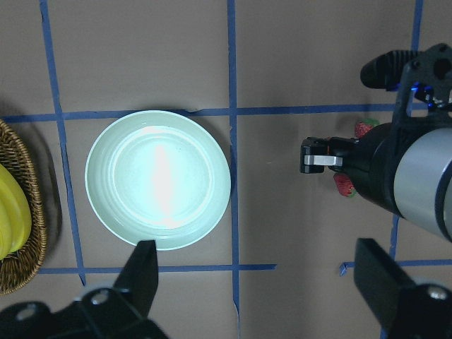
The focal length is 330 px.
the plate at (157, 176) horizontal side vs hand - Left
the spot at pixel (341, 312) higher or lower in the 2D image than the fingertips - Lower
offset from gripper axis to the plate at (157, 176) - Left by 12.2cm and down by 3.5cm
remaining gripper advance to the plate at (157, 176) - 30.1cm
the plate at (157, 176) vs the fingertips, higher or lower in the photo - Higher
